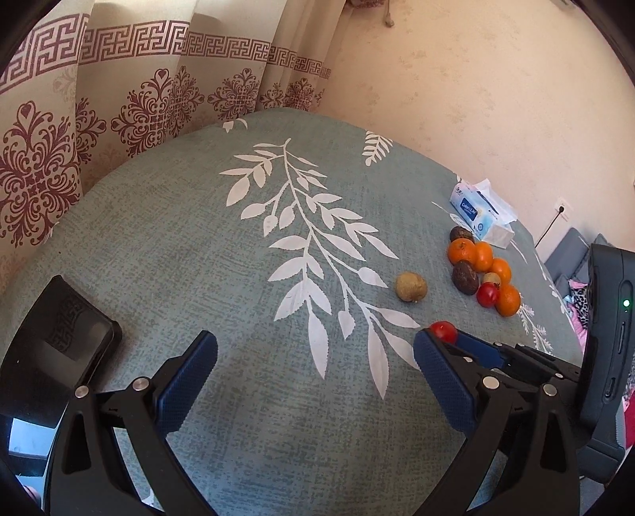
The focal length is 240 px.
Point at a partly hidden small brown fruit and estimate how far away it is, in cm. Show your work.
Pixel: (411, 287)
Opposite edges: (411, 271), (411, 301)
Span in the image = 301 - 271 = 30 px
Physical span ~ 2.5 cm
Distance = focal length * physical span / span in the image = 240 * 2.5 / 30 = 20.0 cm
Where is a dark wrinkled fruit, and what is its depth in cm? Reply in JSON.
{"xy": [457, 232], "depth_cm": 29.8}
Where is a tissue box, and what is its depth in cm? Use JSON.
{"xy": [488, 222], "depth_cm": 32.9}
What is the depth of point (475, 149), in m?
0.91
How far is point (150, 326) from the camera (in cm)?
11.9
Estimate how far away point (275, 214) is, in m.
0.23
